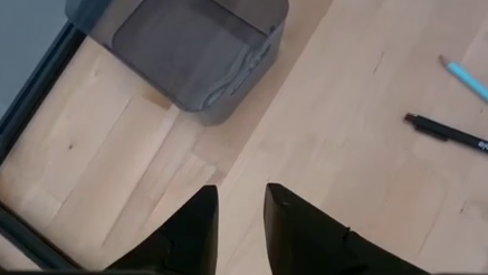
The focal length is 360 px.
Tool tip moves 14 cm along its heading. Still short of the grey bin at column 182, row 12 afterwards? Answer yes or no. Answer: yes
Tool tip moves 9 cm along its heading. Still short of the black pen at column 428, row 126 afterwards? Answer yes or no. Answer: yes
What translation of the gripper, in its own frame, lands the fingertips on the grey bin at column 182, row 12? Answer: left 3.9 cm / up 5.2 cm / forward 35.1 cm
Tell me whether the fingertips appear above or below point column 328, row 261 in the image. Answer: above
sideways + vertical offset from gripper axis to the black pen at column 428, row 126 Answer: right 19.7 cm / down 4.7 cm
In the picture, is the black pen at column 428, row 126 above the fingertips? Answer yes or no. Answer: yes
